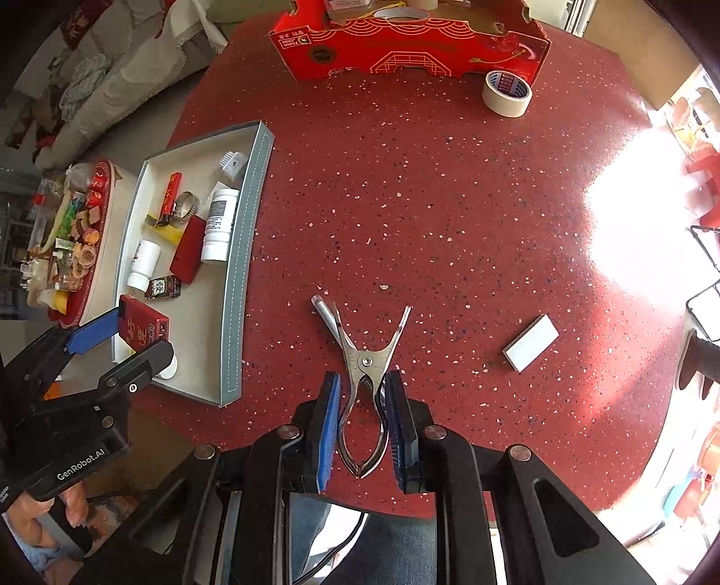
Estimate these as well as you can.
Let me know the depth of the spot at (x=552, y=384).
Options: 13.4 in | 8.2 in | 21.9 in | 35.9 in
8.2 in
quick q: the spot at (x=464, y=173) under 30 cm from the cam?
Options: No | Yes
Yes
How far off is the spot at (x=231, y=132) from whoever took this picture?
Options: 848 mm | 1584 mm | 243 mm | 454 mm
243 mm
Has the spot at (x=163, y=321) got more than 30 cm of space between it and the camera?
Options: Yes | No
No
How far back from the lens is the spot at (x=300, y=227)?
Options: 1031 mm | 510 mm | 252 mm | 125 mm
252 mm
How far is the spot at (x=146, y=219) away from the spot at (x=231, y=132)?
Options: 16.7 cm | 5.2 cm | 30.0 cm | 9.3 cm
16.7 cm
